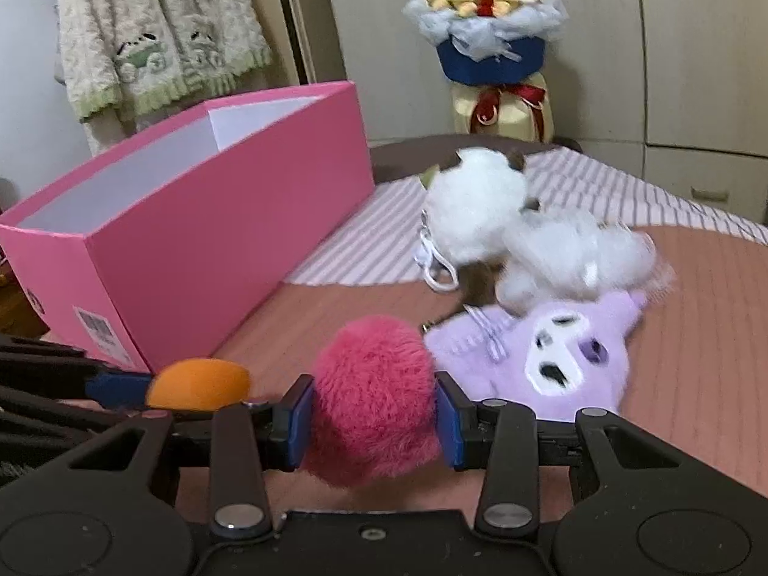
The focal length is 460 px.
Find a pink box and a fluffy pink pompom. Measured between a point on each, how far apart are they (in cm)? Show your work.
Pink box: at (220, 242), depth ~ 26.7 cm
Fluffy pink pompom: at (376, 407), depth ~ 13.0 cm
Difference in the image plane ~ 11.2 cm
Depth difference = 26.7 - 13.0 = 13.7 cm
Straight-line distance = sqrt(difference in the image plane**2 + depth difference**2) = sqrt(11.2**2 + 13.7**2) = 17.7 cm
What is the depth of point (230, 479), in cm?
6.6
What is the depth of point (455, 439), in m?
0.10
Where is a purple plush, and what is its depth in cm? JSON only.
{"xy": [556, 358], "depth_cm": 17.6}
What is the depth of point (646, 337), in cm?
22.1
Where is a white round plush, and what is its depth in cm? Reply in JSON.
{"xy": [476, 205], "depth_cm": 27.0}
